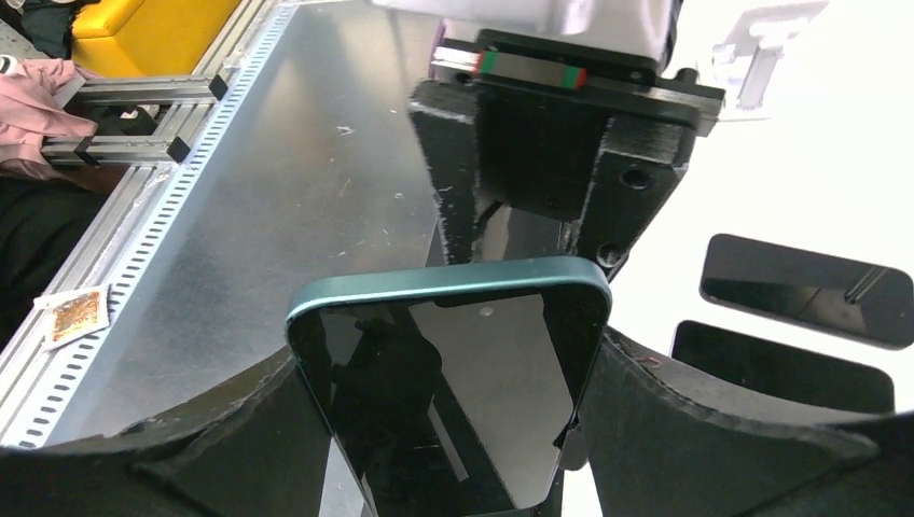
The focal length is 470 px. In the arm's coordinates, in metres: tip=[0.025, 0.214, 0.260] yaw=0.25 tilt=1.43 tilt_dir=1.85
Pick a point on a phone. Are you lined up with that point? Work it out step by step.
Phone: pixel (445, 352)
Going straight down, the gripper lands at: (514, 450)
Offset right in the image ~ 0.005 m, after correcting for the viewing angle (in raw pixels, the point is left of the landing spot)
Offset up in the image ~ -0.024 m, after correcting for the viewing angle (in raw pixels, the point is above the landing spot)
Image right, in the arm's axes = (cos(yaw), sin(yaw)) = (cos(0.25), sin(0.25)) = (0.969, 0.247)
Image up, in the arm's axes = (-sin(yaw), cos(yaw)) = (-0.247, 0.969)
Move = offset right * image right + offset up * image up = 0.005 * (0.969, 0.247) + (-0.024) * (-0.247, 0.969) = (0.011, -0.022) m
Goal = tip + move = (0.025, 0.214) + (0.011, -0.022) = (0.036, 0.192) m
Length of the move = sqrt(0.011**2 + (-0.022)**2) = 0.025 m
Lined up (within 0.02 m)? 0.025 >= 0.02, so no
